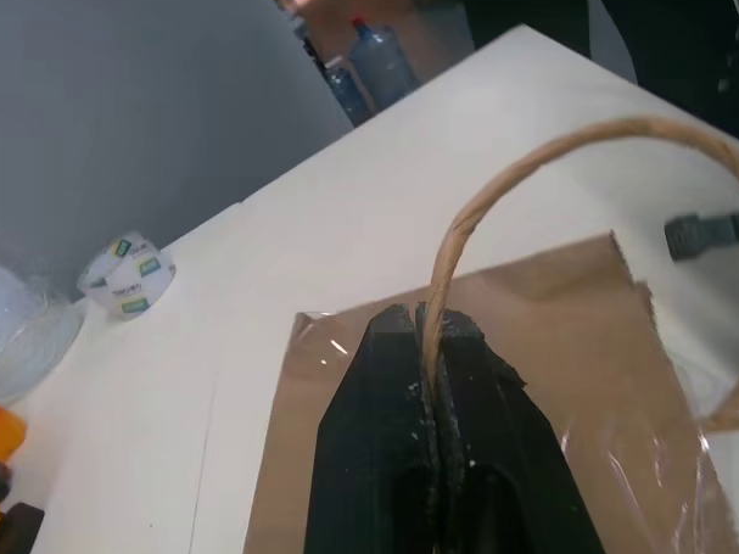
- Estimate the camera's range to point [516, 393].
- 2.6 in.
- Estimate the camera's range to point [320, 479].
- 2.3 in.
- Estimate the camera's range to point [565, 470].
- 2.4 in.
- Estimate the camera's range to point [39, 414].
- 19.4 in.
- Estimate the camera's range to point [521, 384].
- 2.7 in.
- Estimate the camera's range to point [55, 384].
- 20.5 in.
